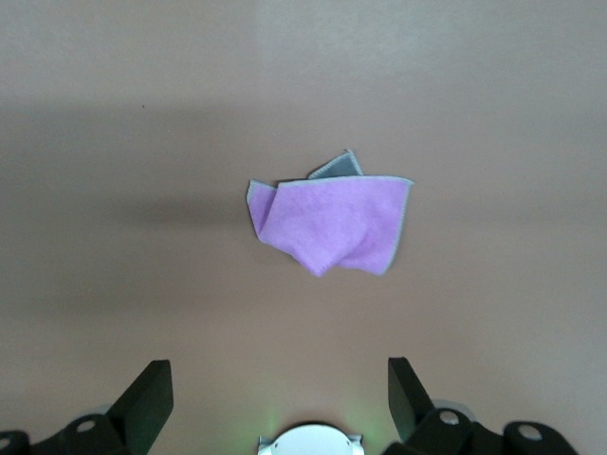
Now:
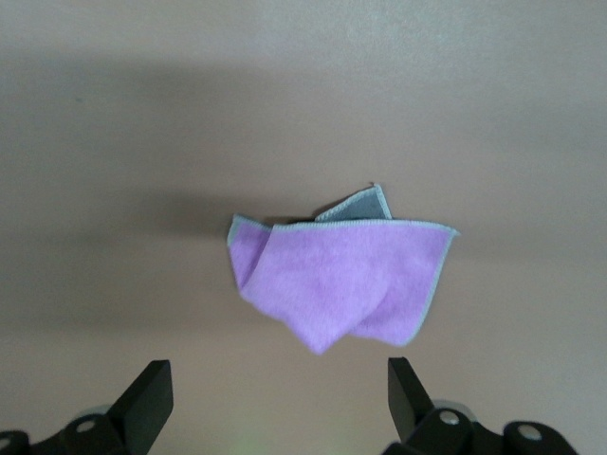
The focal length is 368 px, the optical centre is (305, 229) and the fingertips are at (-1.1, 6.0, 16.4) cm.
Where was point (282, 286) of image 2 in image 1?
[288, 227]
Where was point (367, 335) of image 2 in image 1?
[354, 266]
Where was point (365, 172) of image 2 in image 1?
[340, 142]
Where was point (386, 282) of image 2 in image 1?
[364, 223]
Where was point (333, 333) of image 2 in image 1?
[327, 260]
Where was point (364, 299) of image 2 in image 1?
[348, 234]
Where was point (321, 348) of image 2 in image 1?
[319, 272]
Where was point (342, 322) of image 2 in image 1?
[334, 252]
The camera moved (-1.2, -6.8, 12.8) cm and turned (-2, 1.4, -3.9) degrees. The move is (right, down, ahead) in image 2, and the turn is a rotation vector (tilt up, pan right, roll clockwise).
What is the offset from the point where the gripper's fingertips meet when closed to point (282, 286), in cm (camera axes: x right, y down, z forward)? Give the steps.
In image 1: (288, 227)
Lens distortion: small
Corrected for the turn = (288, 227) rotated by (2, -1.4, 3.9) degrees = (280, 213)
Parallax in y = 213 - 286 = -73 px
Pixels from centre = 213 - 229 = -16 px
Depth = (focal length × move down - pixels from centre × move ahead) / parallax = (368 × (-6.8) - (-16) × 12.8) / (-73) = (-2502.4 - (-204.8)) / (-73) = -2297.6 / (-73) = 31.5 cm
Right of the camera = (x - centre x) × depth / focal length = (282 - 305) × 31.5 / 368 = -2.0 cm
Down from the camera = (y - centre y) × depth / focal length = (286 - 229) × 31.5 / 368 = 4.9 cm
Offset = (right, down, depth) - fingertips = (-2.0, 4.9, 31.5) - (-1.1, 6.0, 16.4) = (-0.9, -1.1, 15.1) cm
Is that point where the fingertips would close? no
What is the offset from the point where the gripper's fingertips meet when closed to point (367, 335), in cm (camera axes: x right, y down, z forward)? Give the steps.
In image 1: (354, 266)
Lens distortion: small
Corrected for the turn = (354, 266) rotated by (2, -1.4, 3.9) degrees = (343, 256)
Parallax in y = 256 - 335 = -79 px
Pixels from centre = 256 - 229 = 27 px
Depth = (focal length × move down - pixels from centre × move ahead) / parallax = (368 × (-6.8) - 27 × 12.8) / (-79) = (-2502.4 - 345.6) / (-79) = -2848 / (-79) = 36.1 cm
Right of the camera = (x - centre x) × depth / focal length = (367 - 305) × 36.1 / 368 = 6.1 cm
Down from the camera = (y - centre y) × depth / focal length = (335 - 229) × 36.1 / 368 = 10.4 cm
Offset = (right, down, depth) - fingertips = (6.1, 10.4, 36.1) - (-1.1, 6.0, 16.4) = (7.2, 4.4, 19.7) cm
Is that point where the fingertips would close? no
